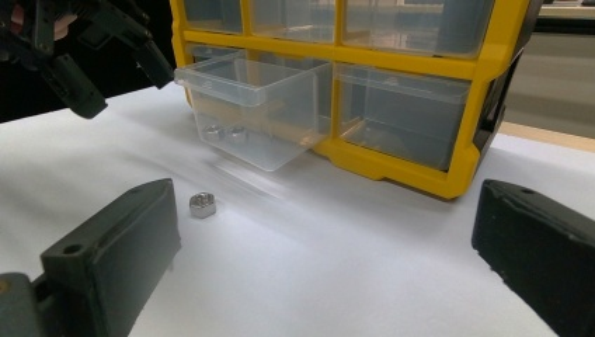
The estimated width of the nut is 2 centimeters.
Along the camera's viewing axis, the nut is 26 centimeters out.
